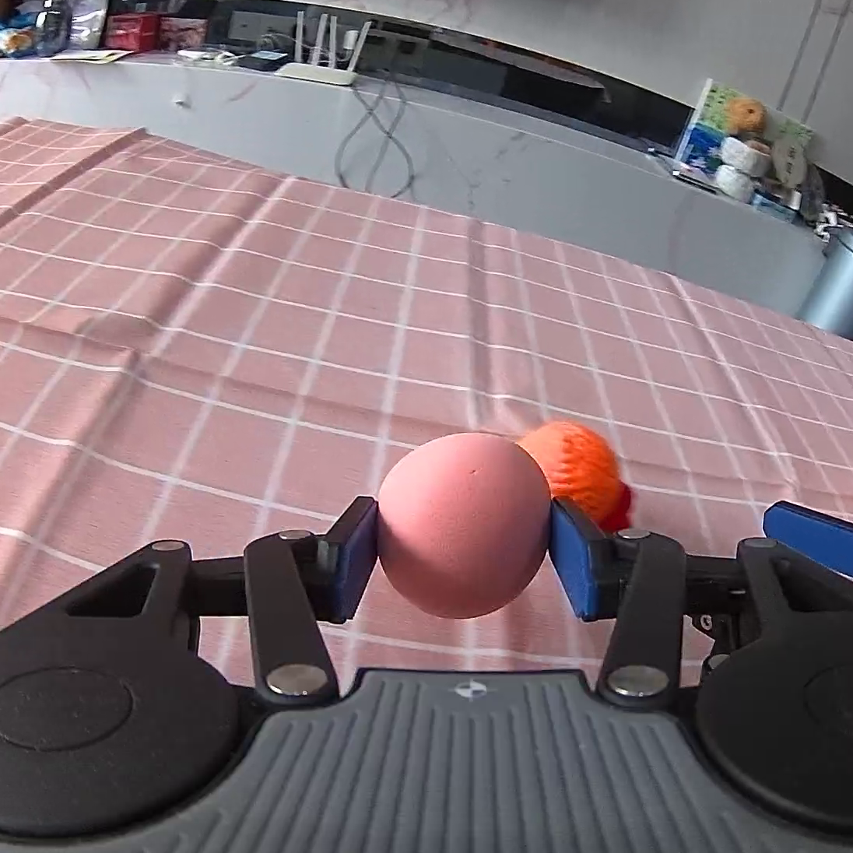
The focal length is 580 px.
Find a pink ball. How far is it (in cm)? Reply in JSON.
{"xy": [465, 504], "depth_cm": 12.6}
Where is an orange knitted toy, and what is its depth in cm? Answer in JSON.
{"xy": [577, 462], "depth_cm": 20.1}
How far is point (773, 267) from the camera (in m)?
1.499
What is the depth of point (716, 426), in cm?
32.5
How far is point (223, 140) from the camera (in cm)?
133.0
